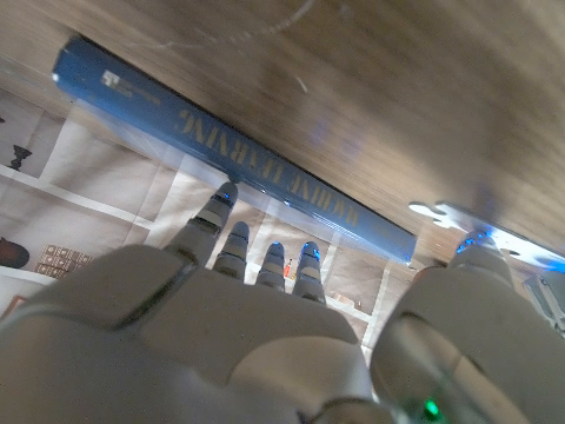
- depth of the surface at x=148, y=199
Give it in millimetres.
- 595 mm
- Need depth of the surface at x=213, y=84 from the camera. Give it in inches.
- 4.6 in
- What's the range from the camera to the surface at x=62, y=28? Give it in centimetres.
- 13.7 cm
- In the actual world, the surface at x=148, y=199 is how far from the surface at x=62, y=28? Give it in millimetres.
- 496 mm
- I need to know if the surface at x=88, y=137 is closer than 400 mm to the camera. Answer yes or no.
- no
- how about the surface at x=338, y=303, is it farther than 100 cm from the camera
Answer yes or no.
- no
